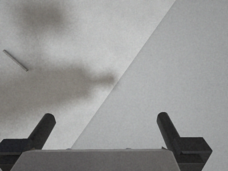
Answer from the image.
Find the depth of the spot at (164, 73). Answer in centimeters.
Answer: 24.7 cm
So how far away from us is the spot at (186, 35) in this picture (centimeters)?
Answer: 23.4 cm
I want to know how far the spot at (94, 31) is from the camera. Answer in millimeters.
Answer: 219 mm
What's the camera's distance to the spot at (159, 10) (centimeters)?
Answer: 21.9 cm
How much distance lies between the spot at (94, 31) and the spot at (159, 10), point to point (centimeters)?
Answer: 12.0 cm
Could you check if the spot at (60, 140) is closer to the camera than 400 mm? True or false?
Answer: true
